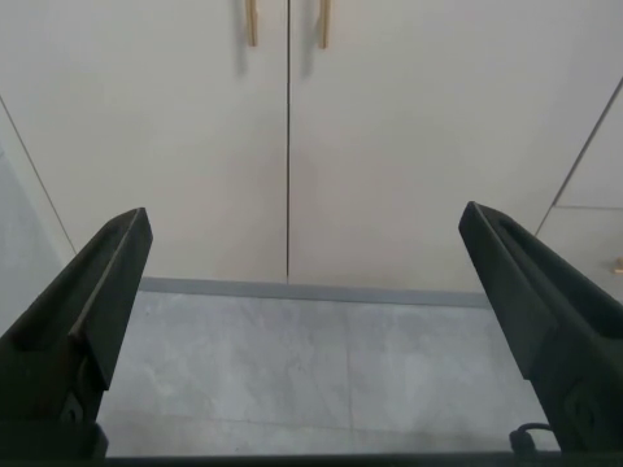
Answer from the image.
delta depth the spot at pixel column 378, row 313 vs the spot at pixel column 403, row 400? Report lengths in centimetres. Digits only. 12.1
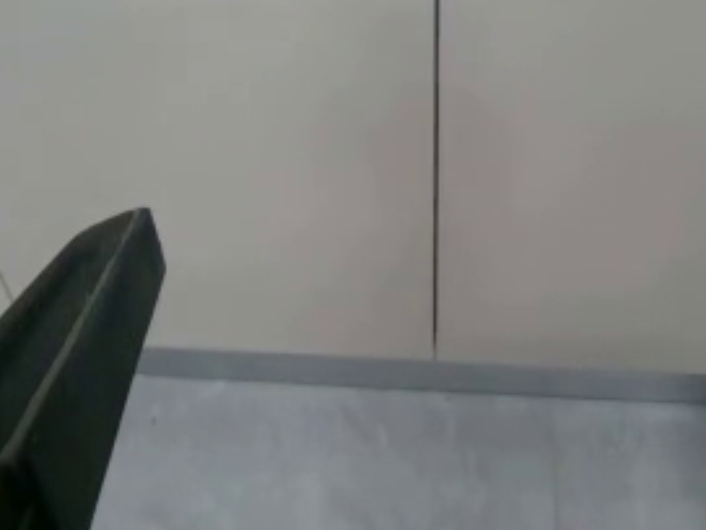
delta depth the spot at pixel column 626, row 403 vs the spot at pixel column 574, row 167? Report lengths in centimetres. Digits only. 23.5
